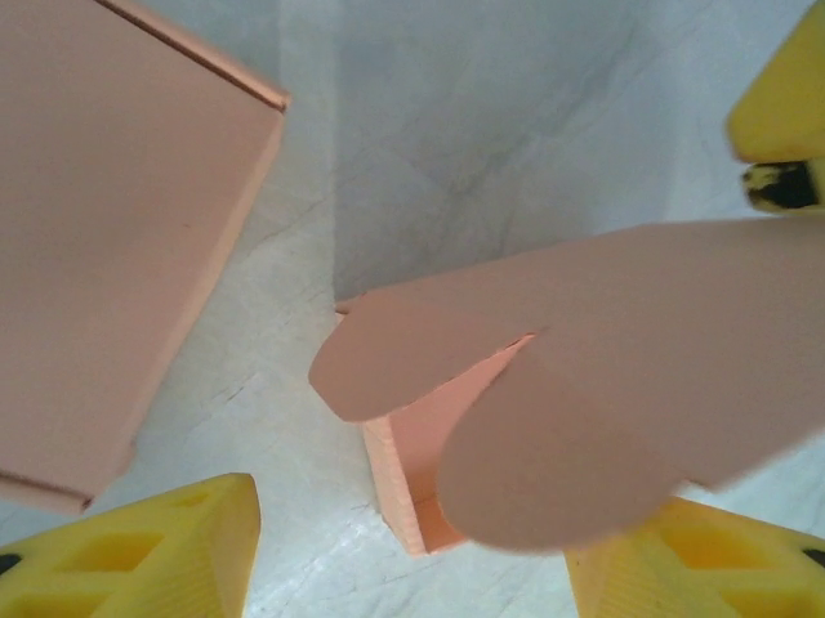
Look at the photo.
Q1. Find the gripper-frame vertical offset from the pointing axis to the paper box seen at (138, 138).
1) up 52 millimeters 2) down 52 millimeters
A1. 1)

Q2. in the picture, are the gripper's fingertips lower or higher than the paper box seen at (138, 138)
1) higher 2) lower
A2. 2)

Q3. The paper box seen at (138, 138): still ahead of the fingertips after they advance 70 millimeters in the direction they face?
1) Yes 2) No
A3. 1)

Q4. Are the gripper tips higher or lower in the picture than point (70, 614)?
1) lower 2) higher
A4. 2)

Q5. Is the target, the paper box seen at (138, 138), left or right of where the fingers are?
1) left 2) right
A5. 1)

